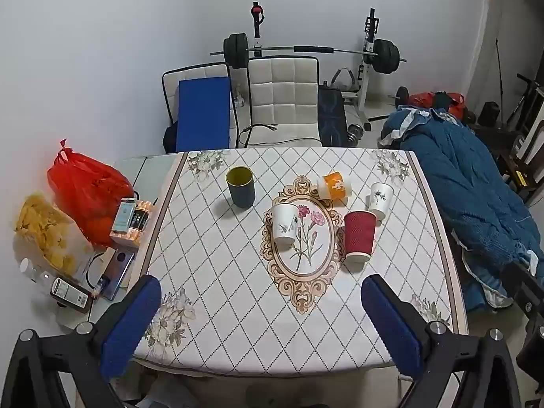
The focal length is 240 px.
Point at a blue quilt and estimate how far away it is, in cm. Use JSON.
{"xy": [466, 170], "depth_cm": 117.2}
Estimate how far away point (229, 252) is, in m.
0.62
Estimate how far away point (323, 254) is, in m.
0.59
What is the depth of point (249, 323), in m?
0.51
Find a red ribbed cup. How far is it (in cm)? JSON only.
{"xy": [358, 222], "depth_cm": 55.5}
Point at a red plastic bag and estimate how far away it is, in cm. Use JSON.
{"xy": [88, 188], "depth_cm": 58.3}
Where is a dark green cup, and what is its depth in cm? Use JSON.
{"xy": [239, 179], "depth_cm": 65.9}
